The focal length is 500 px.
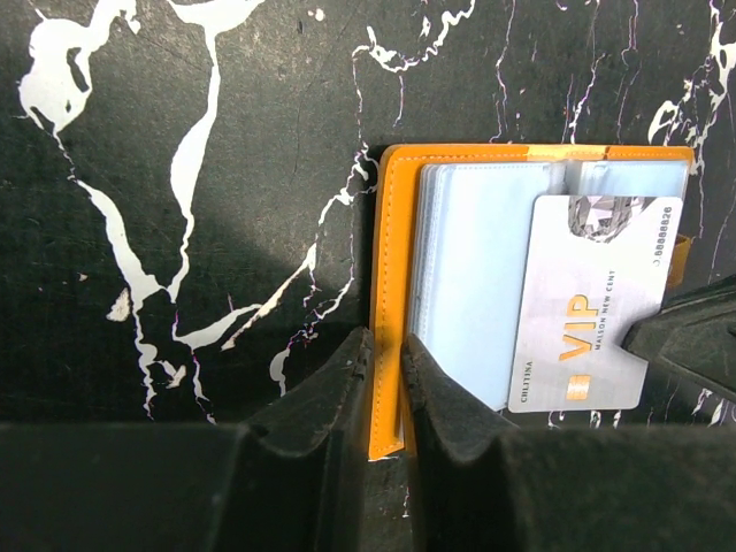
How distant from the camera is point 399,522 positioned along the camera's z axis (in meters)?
0.193

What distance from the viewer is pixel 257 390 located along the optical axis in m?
0.142

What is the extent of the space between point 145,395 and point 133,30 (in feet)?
0.271

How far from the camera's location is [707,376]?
0.578 ft

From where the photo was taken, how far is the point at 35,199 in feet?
0.335

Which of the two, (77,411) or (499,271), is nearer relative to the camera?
(77,411)

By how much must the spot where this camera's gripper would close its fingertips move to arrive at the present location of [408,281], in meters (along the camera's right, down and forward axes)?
(0.007, -0.018, 0.002)

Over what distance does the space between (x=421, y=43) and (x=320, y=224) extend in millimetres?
57

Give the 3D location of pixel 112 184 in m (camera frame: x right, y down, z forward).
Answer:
(-0.054, -0.019, 0.108)

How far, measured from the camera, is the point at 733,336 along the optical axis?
17.1 cm

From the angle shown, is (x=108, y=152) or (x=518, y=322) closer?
(x=108, y=152)

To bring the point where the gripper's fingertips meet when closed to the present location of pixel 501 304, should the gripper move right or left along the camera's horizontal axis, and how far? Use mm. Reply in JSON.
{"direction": "right", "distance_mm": 40}

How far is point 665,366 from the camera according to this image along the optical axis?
17.7 cm

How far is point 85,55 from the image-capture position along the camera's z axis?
9.9 cm

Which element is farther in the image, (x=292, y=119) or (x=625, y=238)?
(x=625, y=238)

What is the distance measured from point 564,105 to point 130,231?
0.474ft

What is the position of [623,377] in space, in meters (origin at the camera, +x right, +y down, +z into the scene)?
(0.102, 0.040, 0.191)

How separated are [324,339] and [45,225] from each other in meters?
0.075

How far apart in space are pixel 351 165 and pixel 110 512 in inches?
4.53

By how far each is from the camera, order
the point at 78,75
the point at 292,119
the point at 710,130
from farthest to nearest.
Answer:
1. the point at 710,130
2. the point at 292,119
3. the point at 78,75

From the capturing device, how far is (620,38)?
0.177 meters

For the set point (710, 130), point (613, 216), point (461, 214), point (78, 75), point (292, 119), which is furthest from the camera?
point (710, 130)

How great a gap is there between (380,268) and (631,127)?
129 mm

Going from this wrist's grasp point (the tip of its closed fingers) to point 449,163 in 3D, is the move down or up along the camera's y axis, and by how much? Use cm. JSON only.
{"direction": "up", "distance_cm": 5.2}

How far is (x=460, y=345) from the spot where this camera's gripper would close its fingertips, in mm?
30

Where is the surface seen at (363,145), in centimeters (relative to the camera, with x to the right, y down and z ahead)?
(-0.1, -3.6, 13.6)

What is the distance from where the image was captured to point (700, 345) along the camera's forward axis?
0.570 feet
